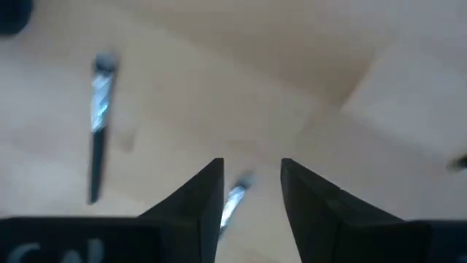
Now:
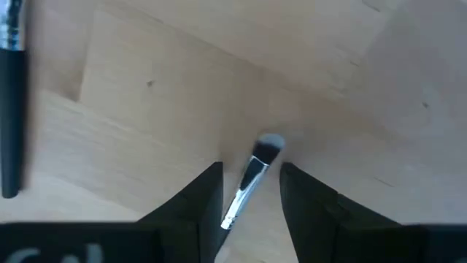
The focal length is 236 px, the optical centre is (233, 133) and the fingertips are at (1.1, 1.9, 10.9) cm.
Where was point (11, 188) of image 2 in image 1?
[91, 198]
